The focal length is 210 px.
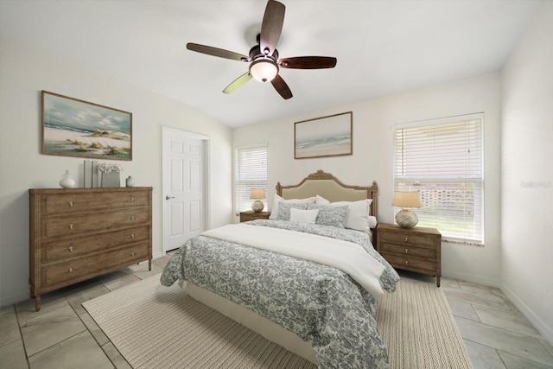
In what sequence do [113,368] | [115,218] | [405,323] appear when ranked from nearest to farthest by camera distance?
[113,368]
[405,323]
[115,218]

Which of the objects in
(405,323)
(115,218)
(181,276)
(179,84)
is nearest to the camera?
(405,323)

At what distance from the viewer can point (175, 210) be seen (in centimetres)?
396

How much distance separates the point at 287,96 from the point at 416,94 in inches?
75.9

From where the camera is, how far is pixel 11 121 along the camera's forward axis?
223 centimetres

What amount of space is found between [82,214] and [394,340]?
133 inches

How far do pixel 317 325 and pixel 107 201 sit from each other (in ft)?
9.13

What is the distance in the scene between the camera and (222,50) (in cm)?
188

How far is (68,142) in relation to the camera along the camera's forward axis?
8.60ft

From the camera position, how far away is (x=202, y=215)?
14.7 feet

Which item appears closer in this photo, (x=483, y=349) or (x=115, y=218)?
(x=483, y=349)

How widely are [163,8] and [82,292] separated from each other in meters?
3.18

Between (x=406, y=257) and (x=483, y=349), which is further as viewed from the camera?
(x=406, y=257)

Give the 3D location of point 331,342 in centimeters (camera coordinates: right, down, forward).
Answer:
(32, 92, 121)

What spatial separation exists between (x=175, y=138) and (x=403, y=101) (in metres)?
3.86

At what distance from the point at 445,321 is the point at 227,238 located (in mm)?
2175

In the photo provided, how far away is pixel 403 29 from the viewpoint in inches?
80.2

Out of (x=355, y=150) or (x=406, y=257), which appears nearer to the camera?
(x=406, y=257)

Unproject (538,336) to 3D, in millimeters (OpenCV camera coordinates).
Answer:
(2153, 1249, 1713)

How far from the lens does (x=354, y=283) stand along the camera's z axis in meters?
1.50

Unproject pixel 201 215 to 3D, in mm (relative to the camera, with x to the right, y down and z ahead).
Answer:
(-1598, 665, 4461)

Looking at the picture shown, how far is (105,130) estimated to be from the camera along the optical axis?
9.64 ft

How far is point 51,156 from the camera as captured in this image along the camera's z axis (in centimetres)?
249
